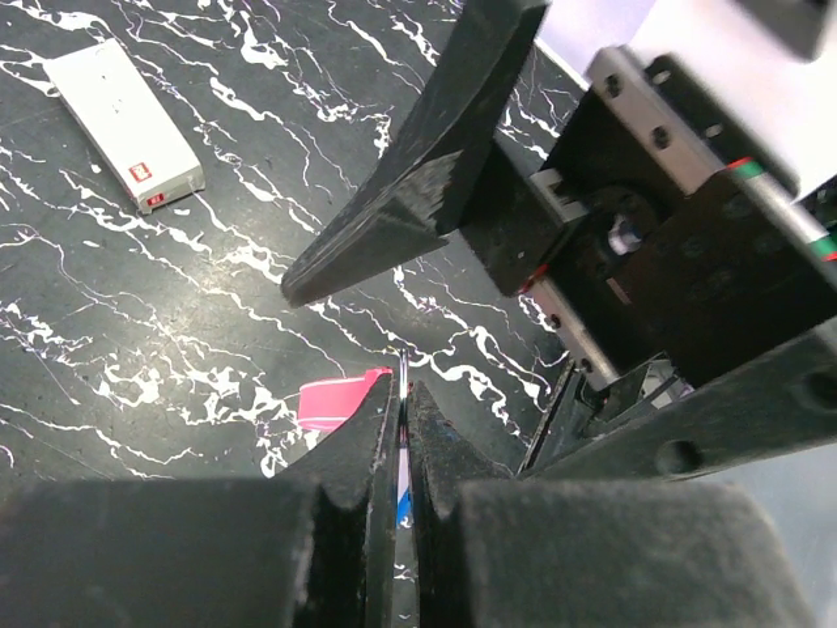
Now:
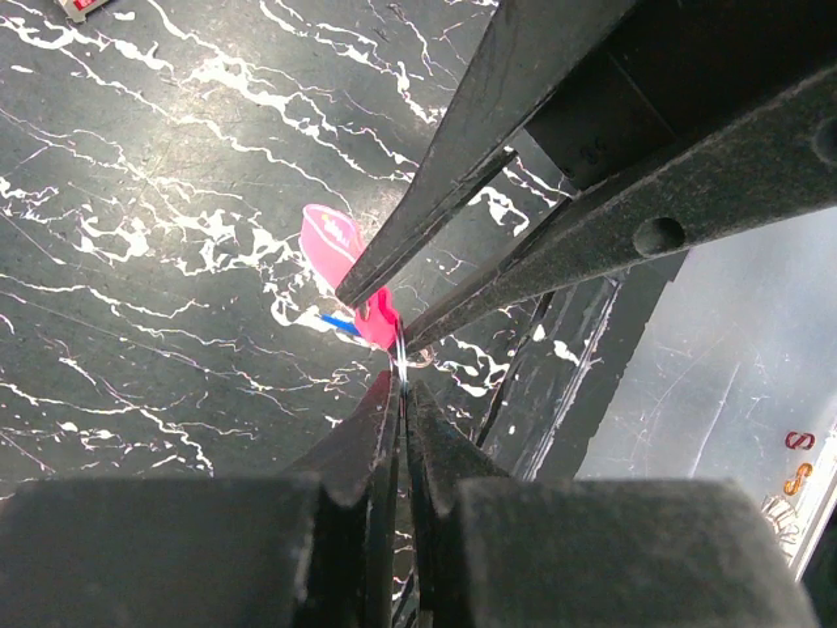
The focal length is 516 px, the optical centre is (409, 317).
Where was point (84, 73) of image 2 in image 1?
[139, 250]
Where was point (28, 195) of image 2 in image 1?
[65, 342]
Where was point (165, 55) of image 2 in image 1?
[207, 241]
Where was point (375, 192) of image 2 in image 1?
[369, 363]
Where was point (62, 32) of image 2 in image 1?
[130, 219]
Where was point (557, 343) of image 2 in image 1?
hidden
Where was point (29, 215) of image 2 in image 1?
[61, 358]
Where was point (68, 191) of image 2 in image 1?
[101, 341]
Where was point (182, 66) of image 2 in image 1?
[219, 250]
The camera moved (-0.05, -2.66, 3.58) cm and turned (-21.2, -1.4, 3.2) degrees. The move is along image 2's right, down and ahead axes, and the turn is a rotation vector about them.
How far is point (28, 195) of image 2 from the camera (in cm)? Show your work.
Same point in image 1: (65, 342)
Lens distortion: small
With the camera's turn undone = (65, 342) rotated by (21.2, 1.4, -3.2) degrees = (65, 166)
Shift in x = 65 - 28 = 37 px
Pixels from centre = 65 - 409 = -344 px
Depth = (focal length * move right - pixels from centre * move ahead) / shift = (516 * (-0.05) - (-344) * 3.58) / 37 = (-25.8 - (-1231.52)) / 37 = 1205.72 / 37 = 32.6 cm
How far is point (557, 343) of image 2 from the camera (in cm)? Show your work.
Same point in image 1: hidden, so can't triangulate
Depth by eye ≈ 48.4 cm
